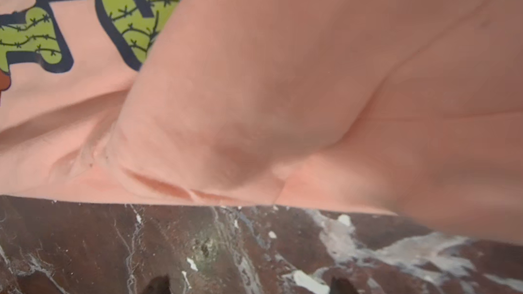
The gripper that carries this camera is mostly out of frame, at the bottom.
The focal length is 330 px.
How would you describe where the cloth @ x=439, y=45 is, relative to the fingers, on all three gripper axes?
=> right: 59 millimetres, up: 58 millimetres, forward: 33 millimetres
